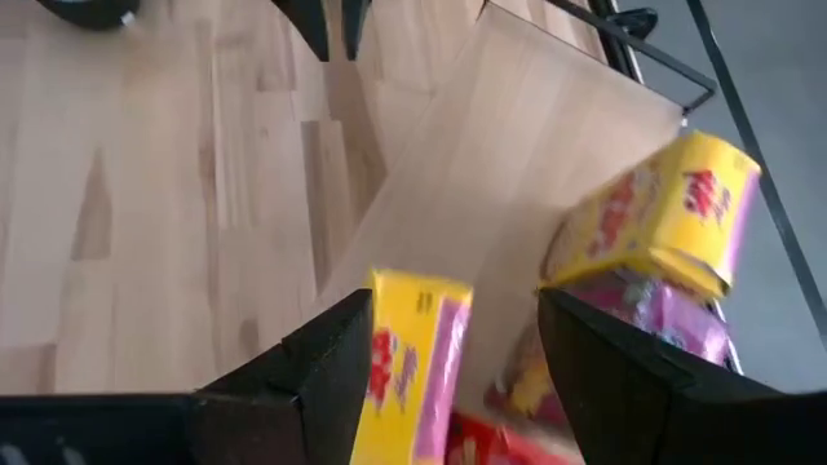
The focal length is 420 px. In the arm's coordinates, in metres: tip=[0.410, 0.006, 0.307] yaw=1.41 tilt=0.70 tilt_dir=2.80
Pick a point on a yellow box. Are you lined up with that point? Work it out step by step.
Yellow box: at (414, 375)
Going straight down, the gripper lands at: (430, 325)
Gap right in the picture ≈ -0.006 m
Gap up in the picture ≈ -0.017 m
Picture right, in the arm's axes = (cos(yaw), sin(yaw)) = (cos(1.41), sin(1.41)) = (0.160, 0.987)
Picture up, in the arm's axes = (-sin(yaw), cos(yaw)) = (-0.987, 0.160)
Move = gap right × picture right + gap up × picture up = -0.006 × (0.160, 0.987) + (-0.017) × (-0.987, 0.160) = (0.016, -0.009) m
Goal = tip + move = (0.410, 0.006) + (0.016, -0.009) = (0.426, -0.003) m
Length of the move = √(0.016² + (-0.009)²) = 0.018 m
Lined up (within 0.02 m)? 0.018 < 0.02, so yes
